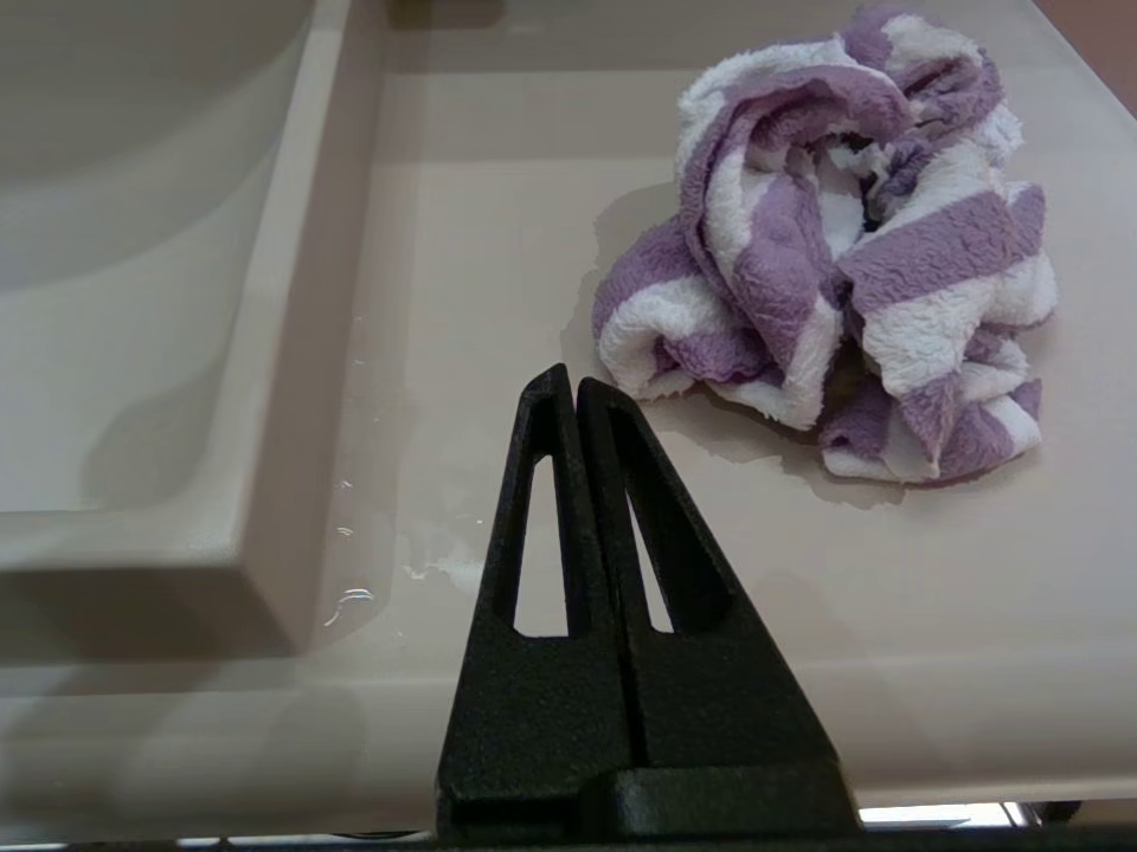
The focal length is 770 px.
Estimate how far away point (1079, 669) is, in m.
0.207
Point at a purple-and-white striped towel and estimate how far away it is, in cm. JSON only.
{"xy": [835, 126], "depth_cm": 23.4}
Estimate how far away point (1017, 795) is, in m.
0.202
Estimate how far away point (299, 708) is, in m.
0.210
